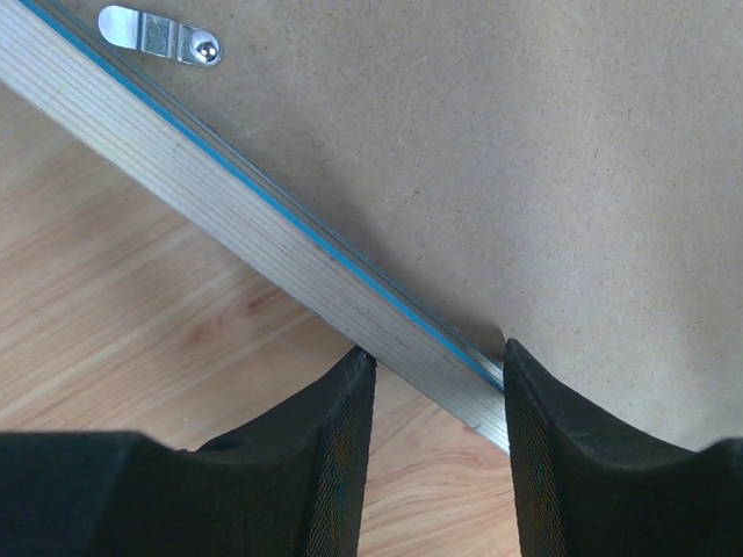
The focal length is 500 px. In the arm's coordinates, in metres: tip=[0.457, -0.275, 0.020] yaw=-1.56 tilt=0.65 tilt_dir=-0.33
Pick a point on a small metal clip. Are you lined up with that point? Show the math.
Small metal clip: pixel (135, 29)
Spot straight below the gripper: (440, 346)
Gap right in the picture ≈ -0.072 m
Gap up in the picture ≈ 0.082 m
Picture right, in the arm's axes = (cos(yaw), sin(yaw)) = (cos(-1.56), sin(-1.56)) = (0.011, -1.000)
Picture up, in the arm's axes = (-sin(yaw), cos(yaw)) = (1.000, 0.011)
Move = gap right * picture right + gap up * picture up = -0.072 * (0.011, -1.000) + 0.082 * (1.000, 0.011) = (0.081, 0.073) m
New position = tip + move = (0.457, -0.275) + (0.081, 0.073) = (0.538, -0.202) m
Length of the move = sqrt(0.081^2 + 0.073^2) = 0.109 m
Lined up (within 0.02 m)? 0.109 >= 0.02, so no
